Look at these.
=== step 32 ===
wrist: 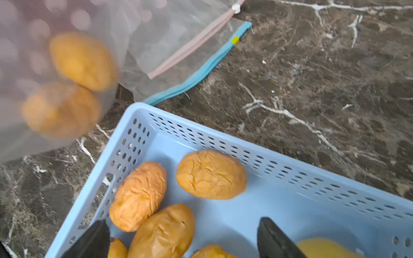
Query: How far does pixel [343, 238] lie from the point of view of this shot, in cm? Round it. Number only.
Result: 27
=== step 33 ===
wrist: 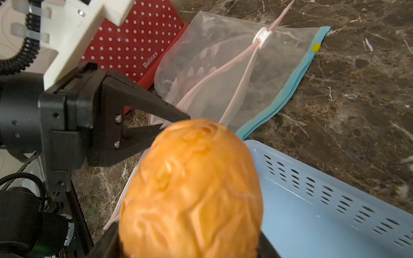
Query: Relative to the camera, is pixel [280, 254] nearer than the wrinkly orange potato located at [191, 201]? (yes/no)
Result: no
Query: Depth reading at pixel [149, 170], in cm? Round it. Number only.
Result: 7
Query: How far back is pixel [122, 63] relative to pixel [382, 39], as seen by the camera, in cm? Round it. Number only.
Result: 7
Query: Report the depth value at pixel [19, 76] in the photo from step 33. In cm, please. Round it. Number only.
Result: 13
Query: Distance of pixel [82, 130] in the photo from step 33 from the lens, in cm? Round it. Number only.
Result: 12
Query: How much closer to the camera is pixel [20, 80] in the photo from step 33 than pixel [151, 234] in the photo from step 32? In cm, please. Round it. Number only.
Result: 11
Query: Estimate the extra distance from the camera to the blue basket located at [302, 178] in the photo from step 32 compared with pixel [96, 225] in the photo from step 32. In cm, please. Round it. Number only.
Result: 16
